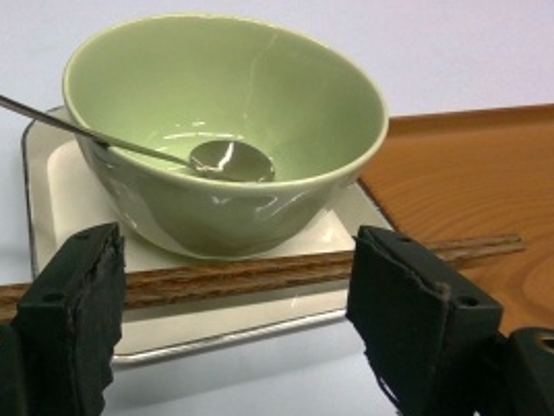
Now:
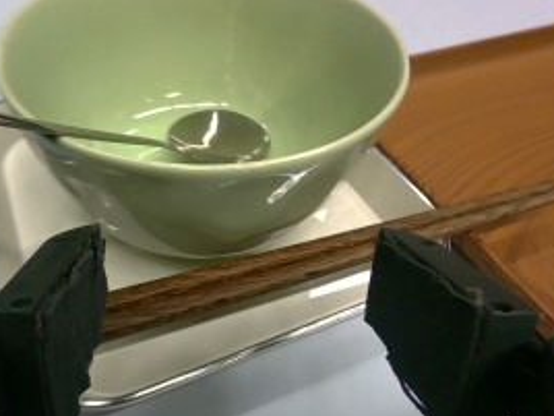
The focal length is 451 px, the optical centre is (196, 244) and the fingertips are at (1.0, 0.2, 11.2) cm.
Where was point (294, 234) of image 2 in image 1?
[282, 249]
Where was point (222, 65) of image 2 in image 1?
[241, 105]
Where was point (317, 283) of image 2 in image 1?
[296, 290]
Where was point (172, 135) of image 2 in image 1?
[193, 157]
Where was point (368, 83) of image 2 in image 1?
[357, 132]
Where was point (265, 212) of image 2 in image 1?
[261, 225]
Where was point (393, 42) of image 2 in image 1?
[378, 101]
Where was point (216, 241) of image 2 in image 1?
[217, 244]
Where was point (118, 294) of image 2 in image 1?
[134, 275]
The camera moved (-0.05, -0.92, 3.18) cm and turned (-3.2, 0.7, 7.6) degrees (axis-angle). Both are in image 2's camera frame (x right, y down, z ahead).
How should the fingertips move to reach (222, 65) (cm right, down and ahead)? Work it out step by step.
Match in image 1: (241, 105)
Lens distortion: small
Without the rotation = (241, 105) rotated by (3.2, -0.7, -7.6) degrees = (215, 73)
Shift in y = 73 − 65 = 8 px, too small to triangulate
Depth by eye ≈ 19.1 cm
Right of the camera = (x − centre x) × depth / focal length = (222 − 196) × 19.1 / 451 = 1.1 cm
Down from the camera = (y − centre y) × depth / focal length = (65 − 244) × 19.1 / 451 = -7.6 cm
Offset = (right, down, depth) − fingertips = (1.1, -7.6, 19.1) − (1.0, 0.2, 11.2) = (0.1, -7.8, 7.9) cm
Between the fingers? no
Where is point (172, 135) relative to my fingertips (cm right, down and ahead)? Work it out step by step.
Match in image 1: (193, 157)
Lens distortion: small
Without the rotation = (193, 157) rotated by (3.2, -0.7, -7.6) degrees = (174, 132)
Shift in y = 132 − 135 = -3 px, too small to triangulate
Depth by eye ≈ 17.3 cm
Right of the camera = (x − centre x) × depth / focal length = (172 − 196) × 17.3 / 451 = -0.9 cm
Down from the camera = (y − centre y) × depth / focal length = (135 − 244) × 17.3 / 451 = -4.2 cm
Offset = (right, down, depth) − fingertips = (-0.9, -4.2, 17.3) − (1.0, 0.2, 11.2) = (-1.9, -4.4, 6.1) cm
Between the fingers? no
